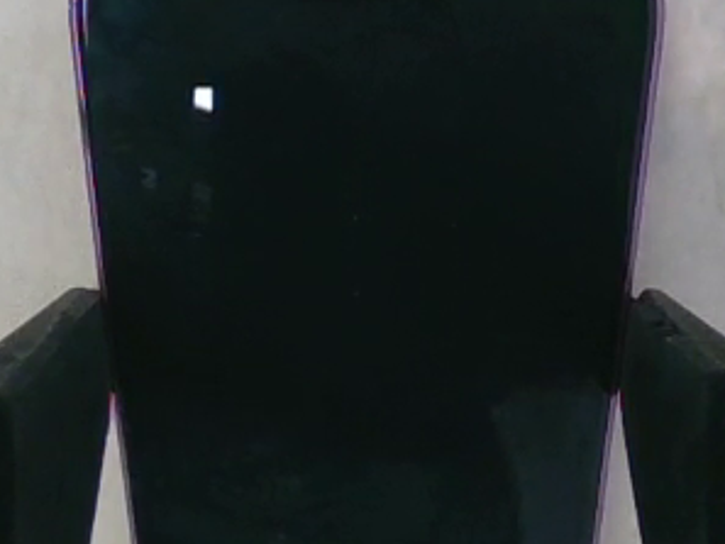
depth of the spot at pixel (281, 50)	12.7 cm
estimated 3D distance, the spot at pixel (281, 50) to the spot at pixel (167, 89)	1.5 cm
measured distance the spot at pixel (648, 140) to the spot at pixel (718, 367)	3.6 cm
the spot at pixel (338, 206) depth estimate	13.6 cm
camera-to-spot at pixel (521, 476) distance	15.6 cm
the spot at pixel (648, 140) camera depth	13.5 cm
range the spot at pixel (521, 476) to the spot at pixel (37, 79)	8.7 cm
